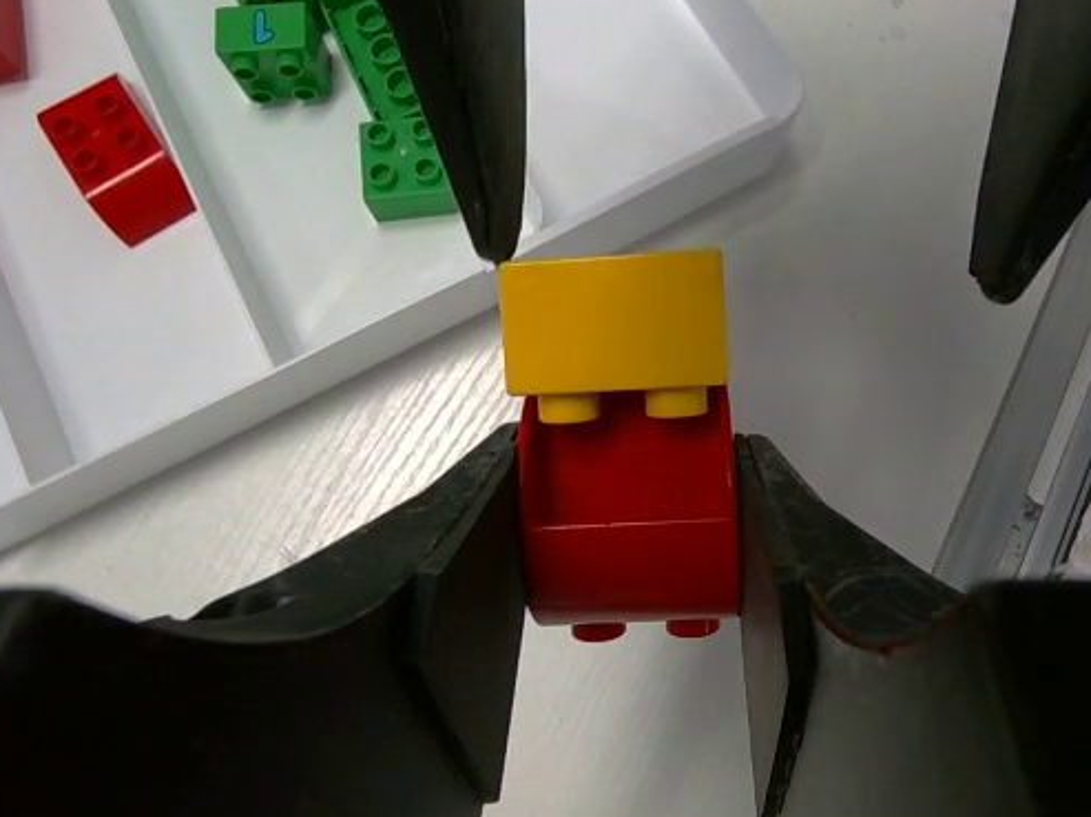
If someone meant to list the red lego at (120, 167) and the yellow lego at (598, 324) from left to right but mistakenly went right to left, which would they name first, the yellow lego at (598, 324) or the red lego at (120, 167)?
the yellow lego
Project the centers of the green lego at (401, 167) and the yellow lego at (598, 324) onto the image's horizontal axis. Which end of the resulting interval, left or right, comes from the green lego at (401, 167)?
left
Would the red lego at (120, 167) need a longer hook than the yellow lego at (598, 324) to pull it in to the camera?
yes
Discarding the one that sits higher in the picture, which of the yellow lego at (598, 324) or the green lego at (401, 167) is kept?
the yellow lego
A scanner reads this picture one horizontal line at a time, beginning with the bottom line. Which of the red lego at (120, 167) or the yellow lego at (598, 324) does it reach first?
the yellow lego
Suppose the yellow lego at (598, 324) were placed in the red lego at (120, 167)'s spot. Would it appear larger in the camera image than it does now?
no
